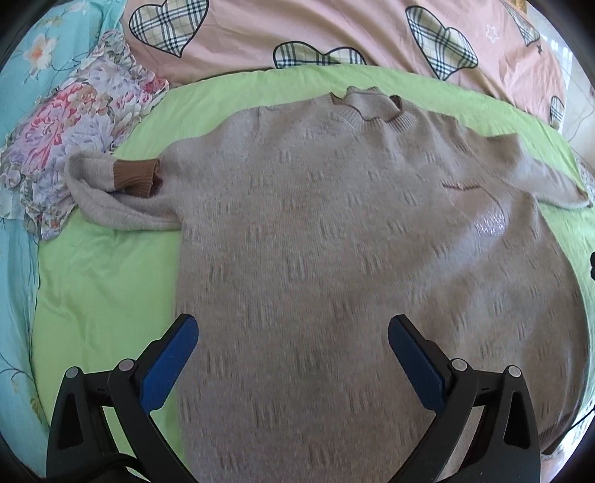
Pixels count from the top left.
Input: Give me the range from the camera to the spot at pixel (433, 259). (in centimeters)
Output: It's about 17.9 centimeters away.
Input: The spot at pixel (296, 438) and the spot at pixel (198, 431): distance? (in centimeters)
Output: I'd say 7.3 centimeters.
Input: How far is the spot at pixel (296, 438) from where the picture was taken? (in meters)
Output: About 0.115 meters.
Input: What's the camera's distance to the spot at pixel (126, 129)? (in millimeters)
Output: I'd estimate 363 millimeters.
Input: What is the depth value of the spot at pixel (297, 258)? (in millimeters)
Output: It's roughly 189 millimeters from the lens.
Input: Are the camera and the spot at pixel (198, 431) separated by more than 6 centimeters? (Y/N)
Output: Y.
